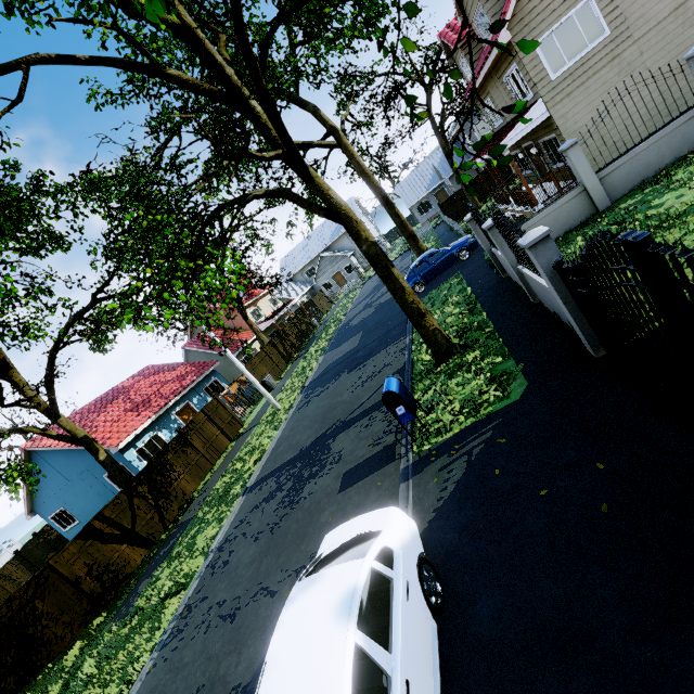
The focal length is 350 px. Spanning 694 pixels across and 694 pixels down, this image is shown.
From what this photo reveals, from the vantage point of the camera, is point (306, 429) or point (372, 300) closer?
point (306, 429)

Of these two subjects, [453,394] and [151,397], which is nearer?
[453,394]

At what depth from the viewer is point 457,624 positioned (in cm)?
417

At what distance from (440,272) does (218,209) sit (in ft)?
38.0

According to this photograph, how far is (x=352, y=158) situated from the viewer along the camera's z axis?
910 inches

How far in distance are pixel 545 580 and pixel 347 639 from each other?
2.29 meters

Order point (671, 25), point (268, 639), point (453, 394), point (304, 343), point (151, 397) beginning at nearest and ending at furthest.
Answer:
point (268, 639) → point (453, 394) → point (671, 25) → point (151, 397) → point (304, 343)

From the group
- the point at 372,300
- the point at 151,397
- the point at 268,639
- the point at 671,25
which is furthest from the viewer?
the point at 372,300

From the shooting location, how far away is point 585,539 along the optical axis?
392cm

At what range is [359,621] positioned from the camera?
4340 millimetres

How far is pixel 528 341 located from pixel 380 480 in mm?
4606

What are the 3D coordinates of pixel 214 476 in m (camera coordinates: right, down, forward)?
(-6.14, 5.99, 16.05)

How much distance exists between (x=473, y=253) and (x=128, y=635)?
1947cm

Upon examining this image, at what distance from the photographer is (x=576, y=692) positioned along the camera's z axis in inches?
119

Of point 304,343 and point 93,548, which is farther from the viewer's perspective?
point 304,343

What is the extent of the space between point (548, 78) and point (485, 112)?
7537 millimetres

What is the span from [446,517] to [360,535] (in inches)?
59.6

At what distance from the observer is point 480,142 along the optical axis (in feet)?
8.85

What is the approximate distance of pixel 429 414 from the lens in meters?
8.13

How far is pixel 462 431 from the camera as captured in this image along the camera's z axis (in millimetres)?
6973

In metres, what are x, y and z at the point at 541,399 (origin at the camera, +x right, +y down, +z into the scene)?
(3.44, 0.93, 6.14)

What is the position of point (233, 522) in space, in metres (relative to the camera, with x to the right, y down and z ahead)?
(-3.57, 5.51, 10.92)

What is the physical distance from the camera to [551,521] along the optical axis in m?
4.34
